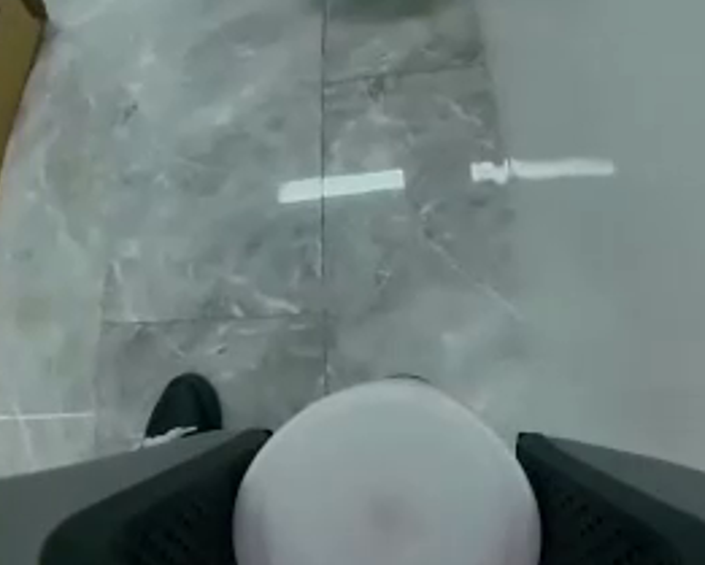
depth of point (263, 517) (millimetres) = 72
nearer of point (139, 85) and point (236, 247) = point (236, 247)
farther from camera (point (125, 341) vs point (322, 441)) = point (125, 341)
point (603, 120) depth estimate (millimetres) = 220
direct distance point (236, 247)–point (603, 120) (millimetres) = 538
point (703, 117) depth from viewpoint (millimetres) = 121
